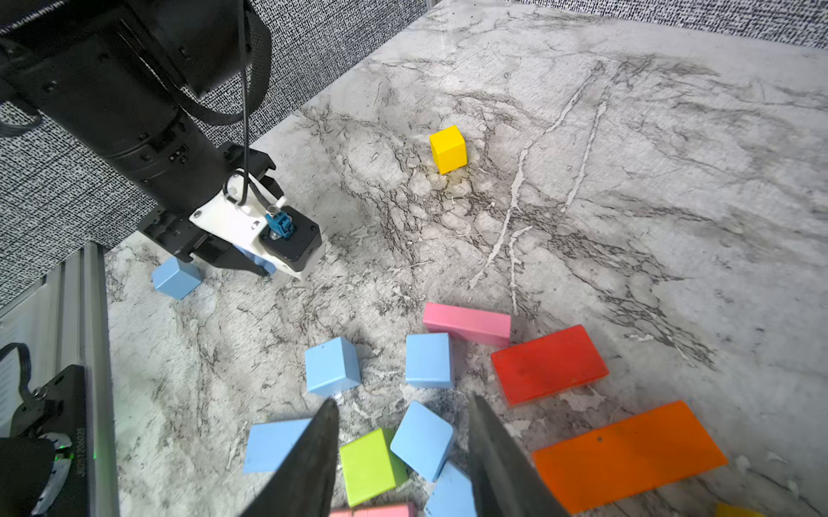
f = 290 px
Query: If this scene were split into depth-ordered layers for compositing, would the layer for the yellow cube seen at (446, 141) sit below the layer for the blue brick seen at (429, 372)?
Result: yes
Query: Would the blue brick seen at (429, 372) need a longer hook than the yellow cube seen at (446, 141) to pull it in to the camera?
Result: no
Query: Were the photo printed and hung upside down on a wall, which of the yellow cube seen at (446, 141) or the blue brick seen at (429, 372) would be seen nearer the ceiling?
Result: the blue brick
